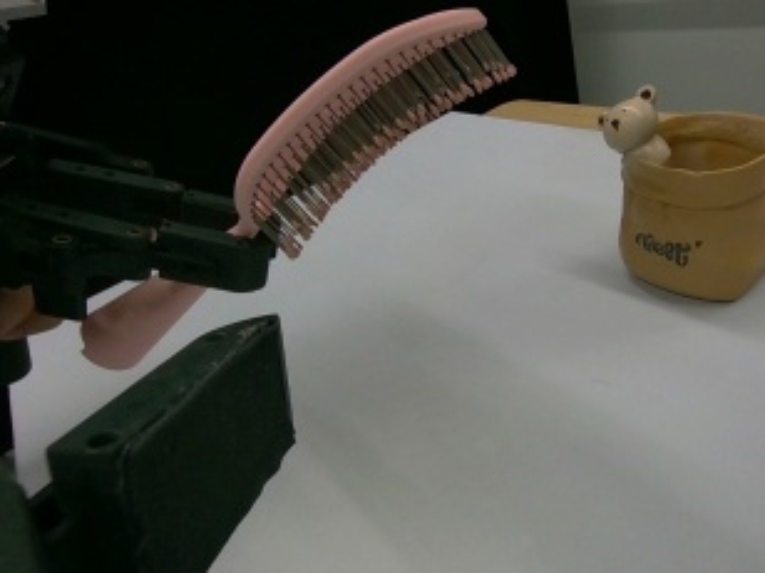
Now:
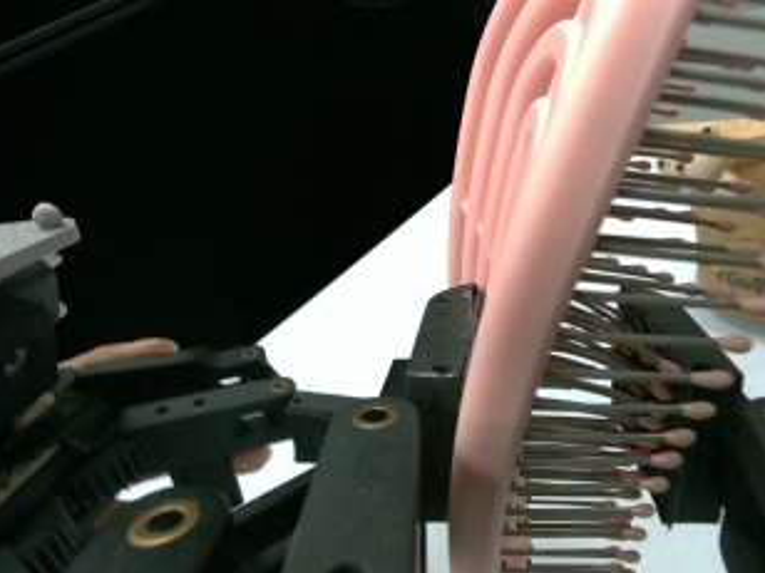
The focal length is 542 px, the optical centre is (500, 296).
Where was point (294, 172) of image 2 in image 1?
[263, 95]
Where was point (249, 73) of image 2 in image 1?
out of view
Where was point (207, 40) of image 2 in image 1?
out of view
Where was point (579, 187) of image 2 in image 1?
moved
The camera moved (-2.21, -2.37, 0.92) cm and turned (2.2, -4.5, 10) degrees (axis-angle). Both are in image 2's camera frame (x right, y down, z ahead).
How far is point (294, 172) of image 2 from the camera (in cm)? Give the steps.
In image 1: (263, 95)
Lens distortion: small
With the camera's turn undone = (263, 95) rotated by (-2.2, 4.5, -10) degrees = (287, 163)
Parallax in y = 163 - 172 = -9 px, too small to triangulate
Estimated depth ≈ 121.0 cm
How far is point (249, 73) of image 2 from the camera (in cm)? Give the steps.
In image 1: out of view, so can't triangulate
Estimated depth ≈ 109.9 cm
